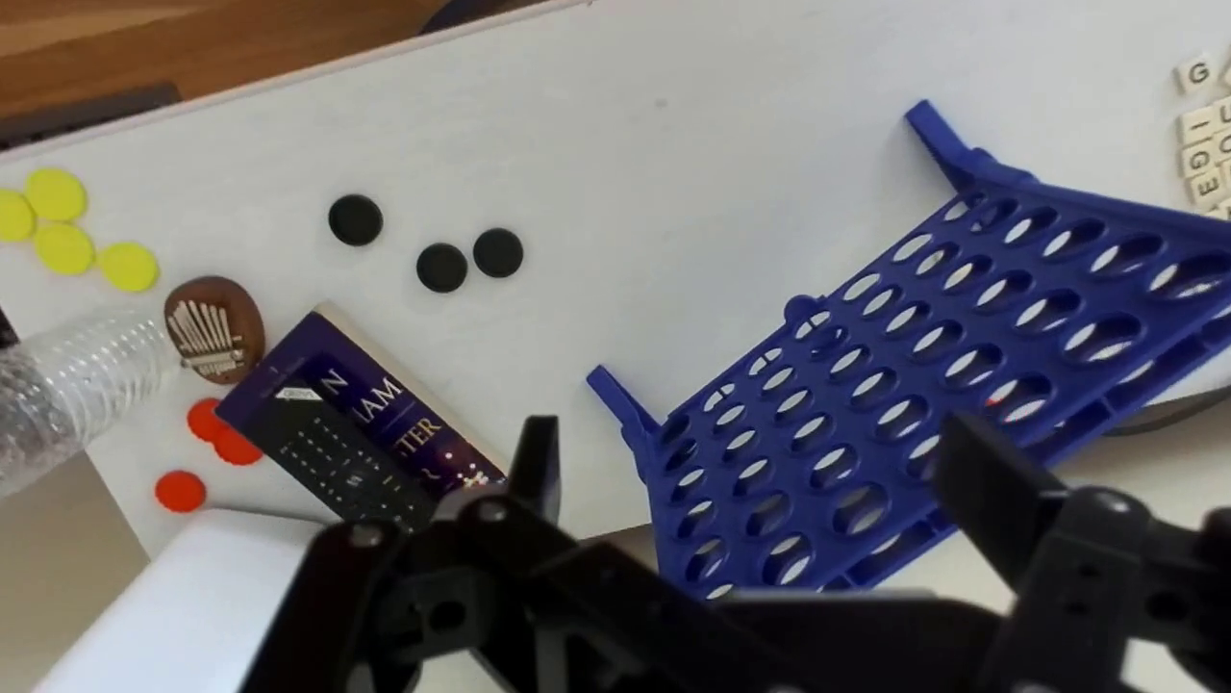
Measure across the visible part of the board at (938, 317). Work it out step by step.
True span: about 25.7 cm
Opposite edges: (650, 511), (1114, 199)
Span in the image = sqrt((1114 - 650)^2 + (511 - 199)^2) = 559 px
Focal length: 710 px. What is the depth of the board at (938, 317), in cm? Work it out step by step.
Depth = focal length * true span / span in the image = 710 * 25.7 / 559 = 32.6 cm
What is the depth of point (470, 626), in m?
0.116
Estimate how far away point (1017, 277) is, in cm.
31.4
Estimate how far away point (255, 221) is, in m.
0.443
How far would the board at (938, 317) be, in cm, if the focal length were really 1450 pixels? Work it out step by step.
Depth = focal length * true span / span in the image = 1450 * 25.7 / 559 = 66.7 cm
